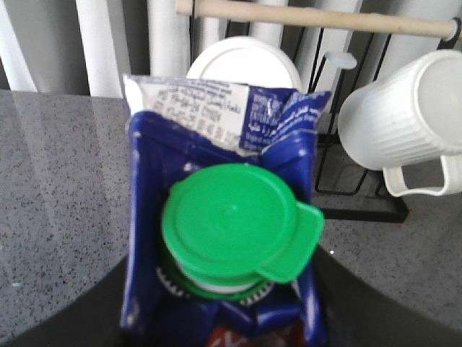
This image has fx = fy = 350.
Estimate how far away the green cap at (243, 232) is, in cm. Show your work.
Physical size ≈ 2.9 cm
Edge pixels: (220, 165), (263, 287)
Size in pixels = √((263 − 220)² + (287 − 165)²) = 129 px
Distance = focal length × physical size ÷ size in pixels = 350 × 2.9 ÷ 129 = 7.9 cm
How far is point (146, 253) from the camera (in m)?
0.07
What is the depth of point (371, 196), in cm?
37.6
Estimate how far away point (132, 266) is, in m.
0.07
